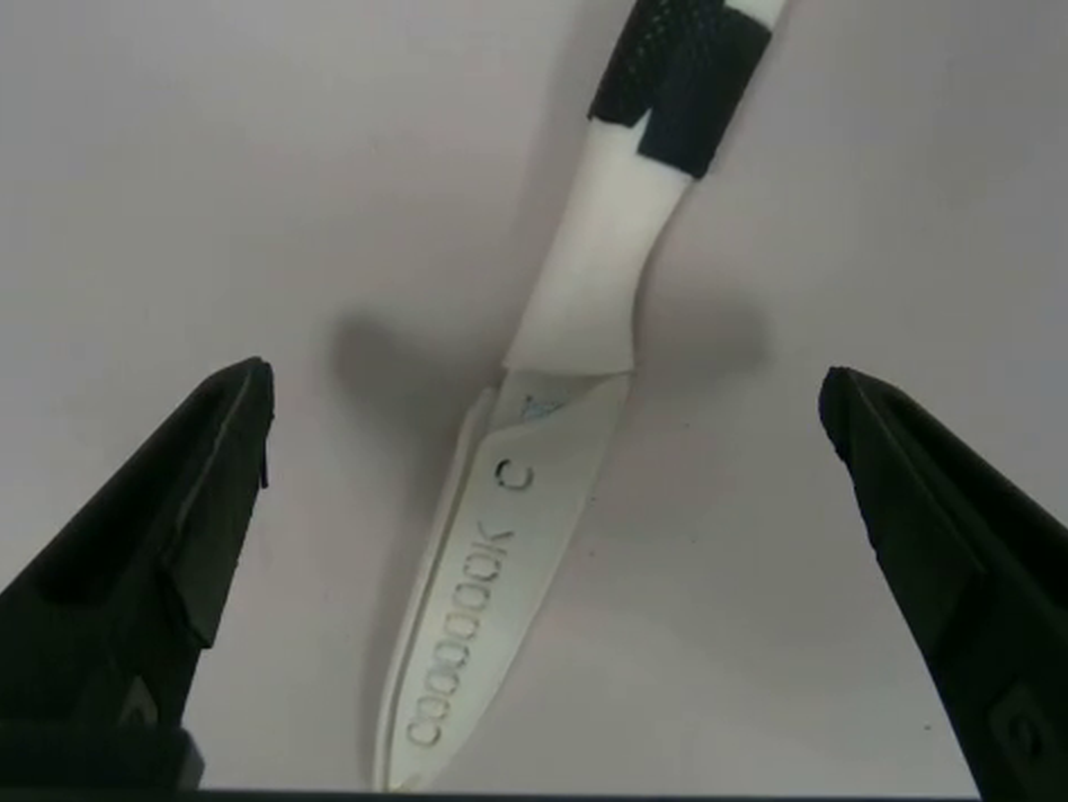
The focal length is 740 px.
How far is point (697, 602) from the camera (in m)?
0.161
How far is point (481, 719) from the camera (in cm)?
16.4
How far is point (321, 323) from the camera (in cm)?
15.1
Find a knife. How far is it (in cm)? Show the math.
Position in the image: (537, 429)
Edge pixels: (505, 364), (621, 410)
Size in the image = √((621 − 505)² + (410 − 364)²) = 125 px
Actual size ≈ 2.4 cm
Depth = focal length × actual size ÷ size in the image = 740 × 2.4 ÷ 125 = 14.2 cm
